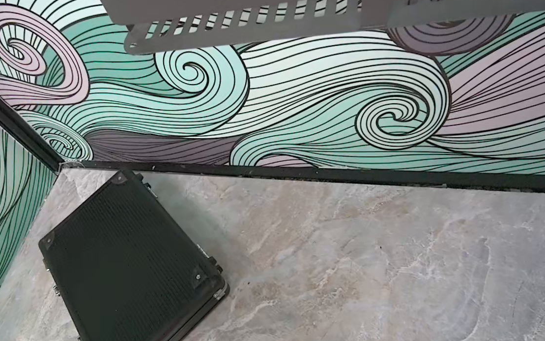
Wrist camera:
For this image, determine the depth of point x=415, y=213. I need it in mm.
About 523mm from the camera.
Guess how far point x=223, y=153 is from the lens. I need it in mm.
Looks like 632mm.
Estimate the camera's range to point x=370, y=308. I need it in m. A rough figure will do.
The depth is 0.45m.
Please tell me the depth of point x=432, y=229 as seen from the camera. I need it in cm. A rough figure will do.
50cm.
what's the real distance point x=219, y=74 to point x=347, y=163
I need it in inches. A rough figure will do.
That's roughly 10in.
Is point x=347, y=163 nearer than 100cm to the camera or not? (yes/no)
Yes
